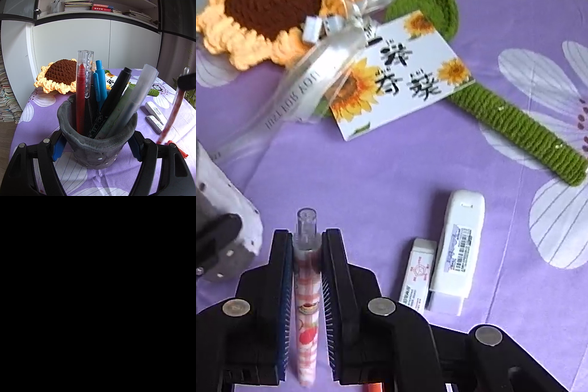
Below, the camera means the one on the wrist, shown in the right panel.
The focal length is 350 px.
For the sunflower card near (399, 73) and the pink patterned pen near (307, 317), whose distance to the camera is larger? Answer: That's the sunflower card.
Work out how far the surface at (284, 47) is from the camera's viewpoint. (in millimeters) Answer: Roughly 284 millimeters from the viewpoint.
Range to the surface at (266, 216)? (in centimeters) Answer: That's 24.4 centimeters.
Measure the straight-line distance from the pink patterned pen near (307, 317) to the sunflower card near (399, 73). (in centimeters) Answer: Estimated: 19.5 centimeters.
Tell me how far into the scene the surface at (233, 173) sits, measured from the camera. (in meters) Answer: About 0.263 meters from the camera.
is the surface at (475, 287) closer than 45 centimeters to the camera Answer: yes
